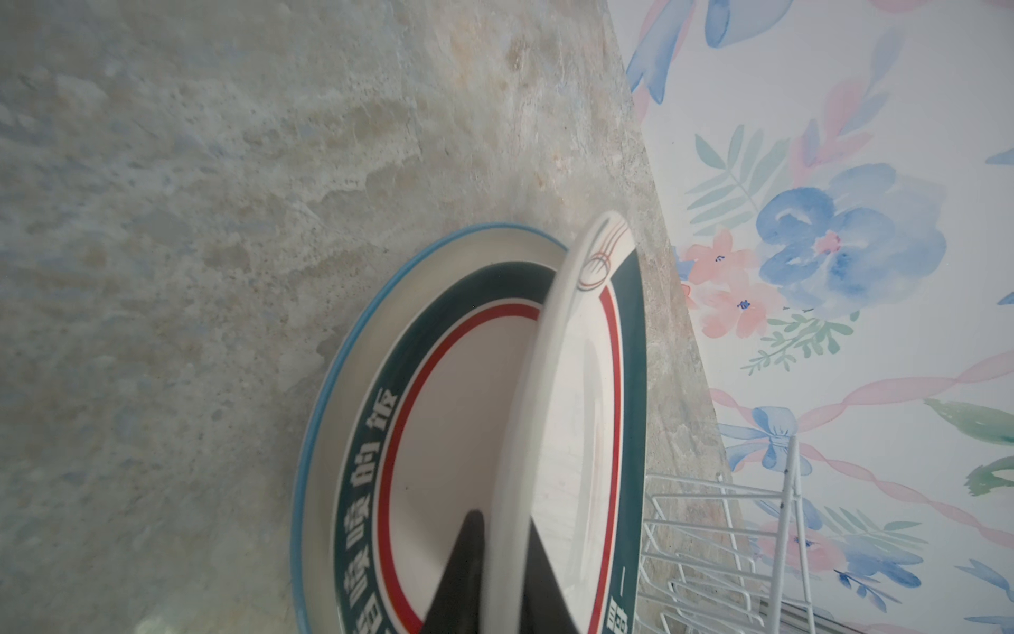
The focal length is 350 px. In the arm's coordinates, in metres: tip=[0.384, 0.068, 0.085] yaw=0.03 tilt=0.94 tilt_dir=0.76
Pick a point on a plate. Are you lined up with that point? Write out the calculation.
Plate: at (406, 428)
Spot straight below the gripper: (365, 472)
Offset right in the image: about -0.005 m (measured parallel to the ground, though from here the point appears right of the landing spot)
Offset up in the image: about 0.022 m
Image right, in the arm's axes = (cos(yaw), sin(yaw)) = (cos(0.03), sin(0.03)) = (1.000, 0.030)
Image up, in the arm's axes = (-sin(yaw), cos(yaw)) = (-0.030, 1.000)
Move = offset right * image right + offset up * image up = -0.005 * (1.000, 0.030) + 0.022 * (-0.030, 1.000) = (-0.006, 0.022) m
New position = tip + move = (0.384, 0.068) + (-0.006, 0.022) = (0.378, 0.090) m
Distance to move = sqrt((-0.006)^2 + 0.022^2) = 0.023 m
Lined up (within 0.02 m)? 0.023 >= 0.02, so no
